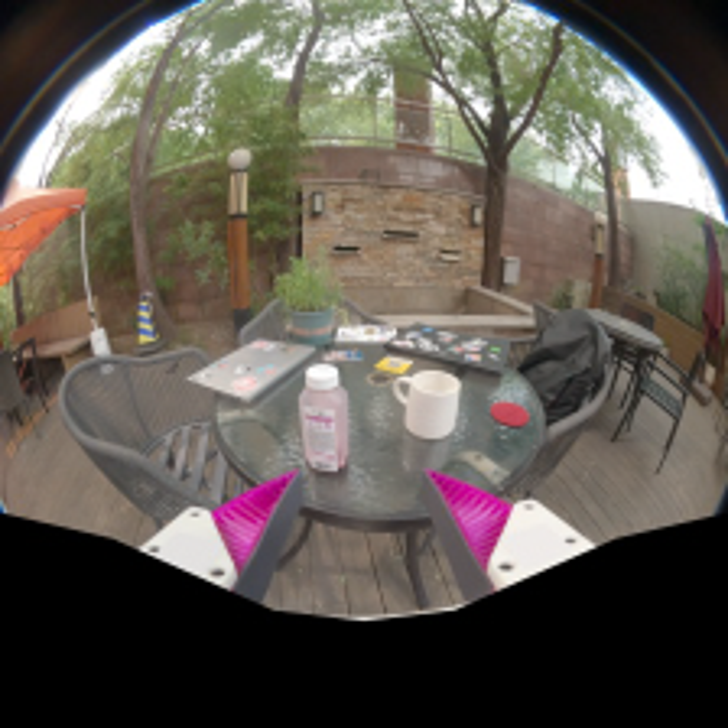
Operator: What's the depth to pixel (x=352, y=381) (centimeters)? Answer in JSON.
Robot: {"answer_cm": 66.2}
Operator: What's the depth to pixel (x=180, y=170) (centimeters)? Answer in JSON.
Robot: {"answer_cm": 208.1}
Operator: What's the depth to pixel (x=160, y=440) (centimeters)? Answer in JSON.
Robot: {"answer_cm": 83.1}
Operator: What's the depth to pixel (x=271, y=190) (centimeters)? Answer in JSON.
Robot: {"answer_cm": 239.6}
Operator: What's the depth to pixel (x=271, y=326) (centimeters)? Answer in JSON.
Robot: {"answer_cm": 126.3}
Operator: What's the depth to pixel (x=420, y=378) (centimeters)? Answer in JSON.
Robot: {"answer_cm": 49.9}
